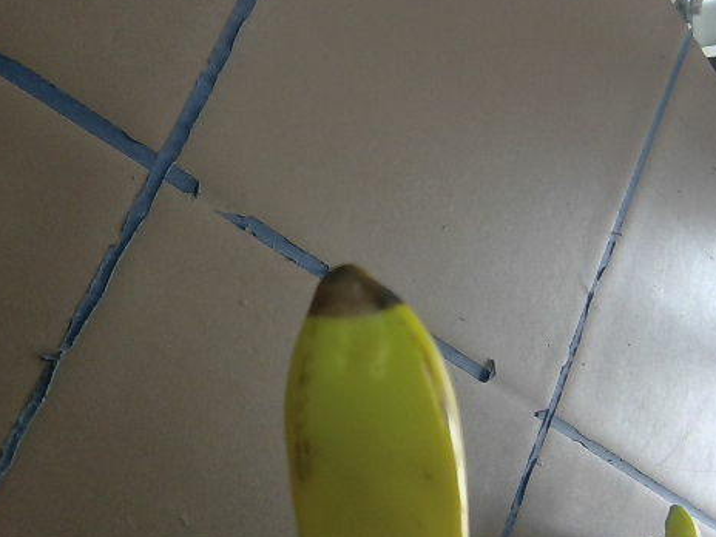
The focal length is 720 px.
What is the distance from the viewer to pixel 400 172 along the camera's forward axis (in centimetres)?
47.9

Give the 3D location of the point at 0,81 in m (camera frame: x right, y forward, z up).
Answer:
(-0.162, 0.320, 0.085)

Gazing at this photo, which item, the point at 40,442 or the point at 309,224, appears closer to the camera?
the point at 40,442

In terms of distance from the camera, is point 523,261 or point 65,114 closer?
point 65,114

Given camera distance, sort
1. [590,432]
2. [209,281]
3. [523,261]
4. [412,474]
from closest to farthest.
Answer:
[412,474] → [209,281] → [523,261] → [590,432]

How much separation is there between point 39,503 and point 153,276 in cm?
12.4

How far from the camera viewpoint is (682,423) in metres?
0.756

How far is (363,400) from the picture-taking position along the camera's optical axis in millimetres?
131

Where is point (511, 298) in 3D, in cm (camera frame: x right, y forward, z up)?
(12.0, 56.4, -2.3)

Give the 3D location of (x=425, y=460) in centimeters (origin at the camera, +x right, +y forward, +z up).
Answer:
(1.2, 13.1, -3.5)

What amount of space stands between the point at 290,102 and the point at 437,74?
12.4 centimetres

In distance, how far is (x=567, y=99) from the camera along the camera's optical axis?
58.8 cm

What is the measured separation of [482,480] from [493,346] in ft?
0.343

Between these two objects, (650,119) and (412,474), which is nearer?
(412,474)

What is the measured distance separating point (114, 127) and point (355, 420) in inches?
10.77

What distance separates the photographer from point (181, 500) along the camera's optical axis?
396 millimetres

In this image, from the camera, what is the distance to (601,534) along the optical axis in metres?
0.673

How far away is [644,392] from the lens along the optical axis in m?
0.704

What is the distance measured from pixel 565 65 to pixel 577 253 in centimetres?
15.5

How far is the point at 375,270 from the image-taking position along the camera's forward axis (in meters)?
0.473

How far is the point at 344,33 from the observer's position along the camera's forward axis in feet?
1.445

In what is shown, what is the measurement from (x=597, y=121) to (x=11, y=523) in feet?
1.721

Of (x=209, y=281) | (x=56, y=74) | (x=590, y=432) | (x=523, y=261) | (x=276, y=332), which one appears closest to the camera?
(x=56, y=74)
